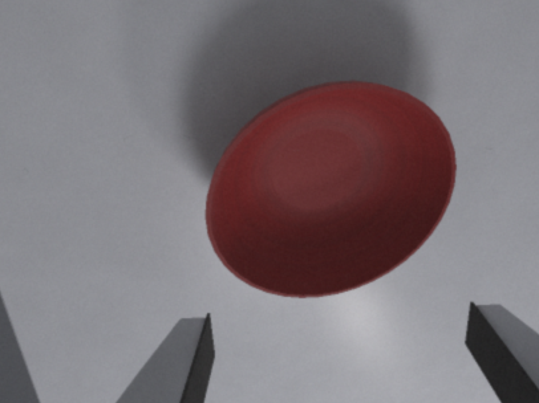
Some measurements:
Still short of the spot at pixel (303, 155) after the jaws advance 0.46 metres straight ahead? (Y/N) N
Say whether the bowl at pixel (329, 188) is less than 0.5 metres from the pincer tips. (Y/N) Y
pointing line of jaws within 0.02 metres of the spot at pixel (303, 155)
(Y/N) Y
